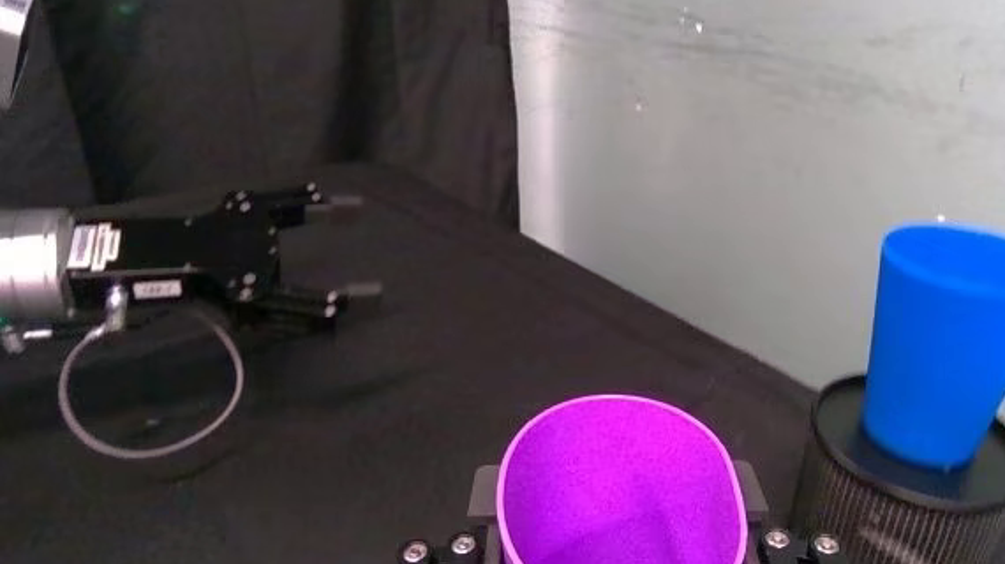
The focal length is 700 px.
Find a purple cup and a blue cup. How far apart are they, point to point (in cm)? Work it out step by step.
Purple cup: pixel (621, 506), depth ≈ 16.9 cm
Blue cup: pixel (970, 296), depth ≈ 23.2 cm
Gap across the image ≈ 13.2 cm
Depth gap = 23.2 - 16.9 = 6.3 cm
Total distance = √(gap across the image² + depth gap²) = √(13.2² + 6.3²) = 14.6 cm
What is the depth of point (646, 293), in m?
1.007
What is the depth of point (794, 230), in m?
0.790
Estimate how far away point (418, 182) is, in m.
0.823
